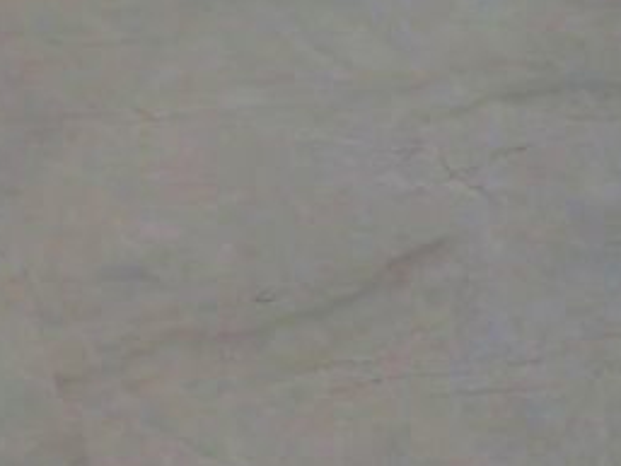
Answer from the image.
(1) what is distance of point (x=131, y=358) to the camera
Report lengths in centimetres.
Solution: Around 20.7cm
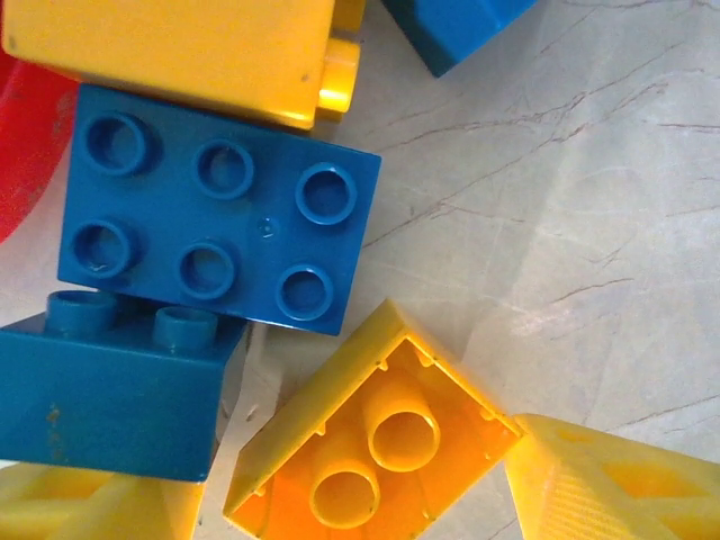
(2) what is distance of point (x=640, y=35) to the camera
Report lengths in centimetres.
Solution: Around 9.0cm
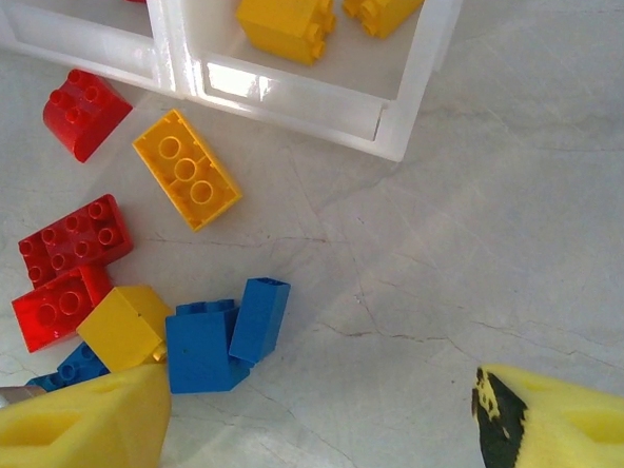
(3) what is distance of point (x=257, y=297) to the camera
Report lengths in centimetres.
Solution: Around 20.2cm
